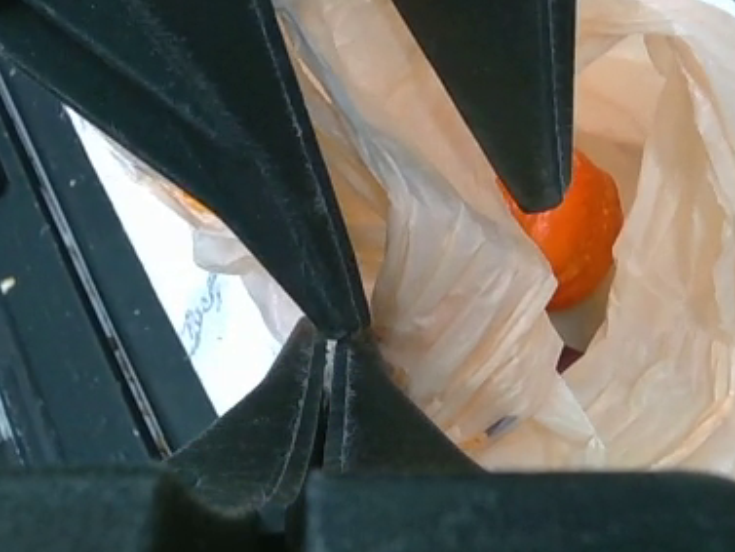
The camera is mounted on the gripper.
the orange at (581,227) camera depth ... 9.5 in.
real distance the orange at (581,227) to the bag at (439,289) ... 5.0 in.
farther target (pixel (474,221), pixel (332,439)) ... Pixel (474,221).
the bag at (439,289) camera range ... 5.1 in.
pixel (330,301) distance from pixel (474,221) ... 1.2 in.
